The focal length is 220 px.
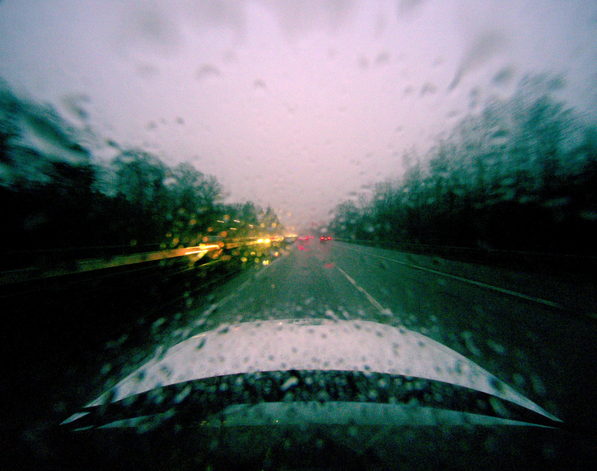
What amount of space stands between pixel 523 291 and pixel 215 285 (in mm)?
8603

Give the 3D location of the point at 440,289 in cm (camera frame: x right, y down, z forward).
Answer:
(385, 153, 625)

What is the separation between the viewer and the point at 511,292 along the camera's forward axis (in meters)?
5.92

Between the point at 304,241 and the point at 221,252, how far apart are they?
1431 inches

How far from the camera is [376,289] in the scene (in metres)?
6.28

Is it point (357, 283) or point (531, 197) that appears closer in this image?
point (357, 283)

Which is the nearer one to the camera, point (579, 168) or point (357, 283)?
point (357, 283)

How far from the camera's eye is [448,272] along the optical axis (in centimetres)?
889

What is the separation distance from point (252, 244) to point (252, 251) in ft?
2.03

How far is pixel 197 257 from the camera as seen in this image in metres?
8.27

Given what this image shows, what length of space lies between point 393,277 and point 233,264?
667 cm

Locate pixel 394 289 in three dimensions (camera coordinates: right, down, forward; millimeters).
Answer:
(2561, 1523, 6234)

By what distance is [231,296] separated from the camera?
5726 mm

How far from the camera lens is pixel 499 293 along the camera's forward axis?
5.88 meters

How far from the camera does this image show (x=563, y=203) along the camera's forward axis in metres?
24.9

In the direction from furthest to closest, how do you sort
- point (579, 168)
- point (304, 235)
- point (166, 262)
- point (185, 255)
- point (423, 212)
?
point (423, 212)
point (304, 235)
point (579, 168)
point (185, 255)
point (166, 262)

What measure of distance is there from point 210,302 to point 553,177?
60.8 metres

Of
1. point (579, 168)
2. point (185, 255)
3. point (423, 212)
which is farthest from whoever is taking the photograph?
point (423, 212)

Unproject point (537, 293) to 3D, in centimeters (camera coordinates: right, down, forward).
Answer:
(611, 153, 581)

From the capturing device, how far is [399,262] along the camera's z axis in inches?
505

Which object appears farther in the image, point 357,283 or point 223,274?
point 223,274

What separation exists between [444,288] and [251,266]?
28.0 feet

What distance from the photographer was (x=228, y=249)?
11726 mm
